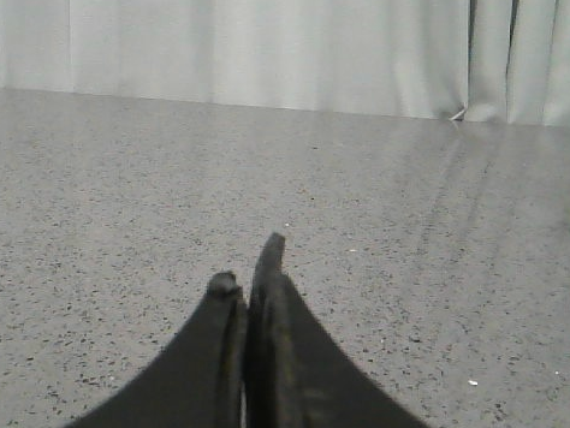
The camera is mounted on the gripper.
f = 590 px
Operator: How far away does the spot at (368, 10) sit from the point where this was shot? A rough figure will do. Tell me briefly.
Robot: Roughly 746 mm.
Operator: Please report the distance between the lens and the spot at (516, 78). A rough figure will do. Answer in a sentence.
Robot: That's 801 mm.
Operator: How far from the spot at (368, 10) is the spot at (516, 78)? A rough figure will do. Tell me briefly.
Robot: About 224 mm apart.
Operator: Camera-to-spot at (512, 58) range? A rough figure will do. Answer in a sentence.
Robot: Its depth is about 792 mm.
